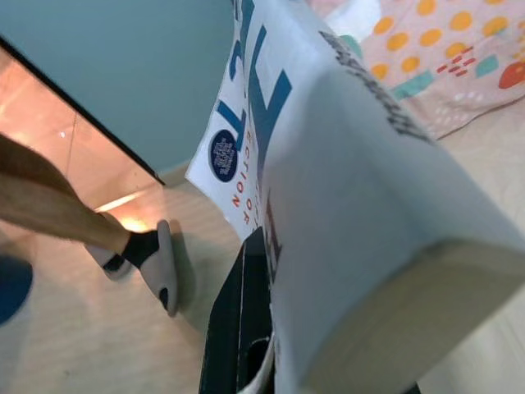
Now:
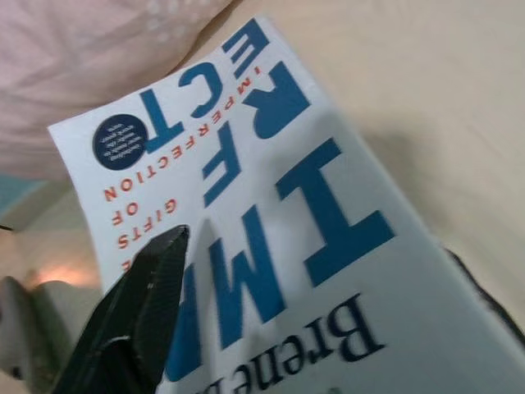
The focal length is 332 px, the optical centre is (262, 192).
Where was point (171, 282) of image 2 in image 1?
on the gripper
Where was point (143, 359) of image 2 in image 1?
on the gripper
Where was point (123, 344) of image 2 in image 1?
on the gripper
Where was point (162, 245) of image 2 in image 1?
on the gripper
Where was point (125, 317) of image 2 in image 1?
on the gripper
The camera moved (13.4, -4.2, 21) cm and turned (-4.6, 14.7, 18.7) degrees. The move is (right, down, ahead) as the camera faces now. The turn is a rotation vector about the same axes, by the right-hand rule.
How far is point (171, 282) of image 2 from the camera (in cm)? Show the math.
In image 1: it moves with the camera, so can't triangulate
Estimated depth ≈ 8.8 cm
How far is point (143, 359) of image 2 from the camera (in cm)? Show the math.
In image 1: it moves with the camera, so can't triangulate
Estimated depth ≈ 7.1 cm
